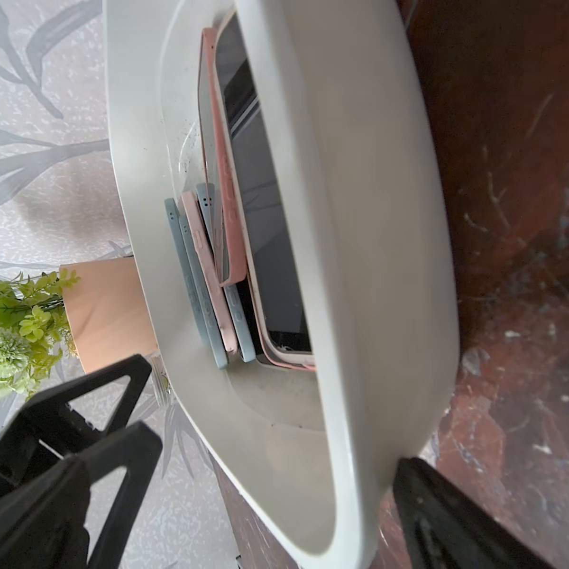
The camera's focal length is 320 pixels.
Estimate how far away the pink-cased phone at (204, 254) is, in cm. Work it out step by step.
Physical span ≈ 15.0 cm
Edge pixels: (186, 191), (233, 352)
Apparent span = √((233 − 186)² + (352 − 191)²) = 168 px
Distance = focal length × physical span / apparent span = 320 × 15.0 / 168 = 28.6 cm
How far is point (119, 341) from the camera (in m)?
0.526
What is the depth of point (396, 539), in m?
0.194
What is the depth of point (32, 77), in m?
0.416
